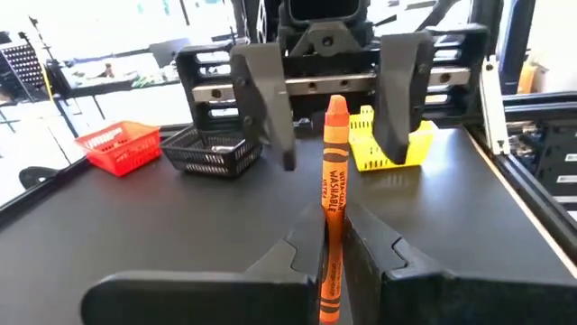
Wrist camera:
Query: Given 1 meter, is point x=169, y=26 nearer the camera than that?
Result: No
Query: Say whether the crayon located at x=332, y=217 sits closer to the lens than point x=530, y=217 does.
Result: Yes
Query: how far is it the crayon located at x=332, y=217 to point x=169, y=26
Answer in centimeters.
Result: 362.4 centimeters
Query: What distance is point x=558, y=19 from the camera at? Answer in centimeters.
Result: 224.4 centimeters
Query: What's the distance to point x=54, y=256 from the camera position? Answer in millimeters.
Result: 360 millimeters
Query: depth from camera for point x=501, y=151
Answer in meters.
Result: 0.403 meters
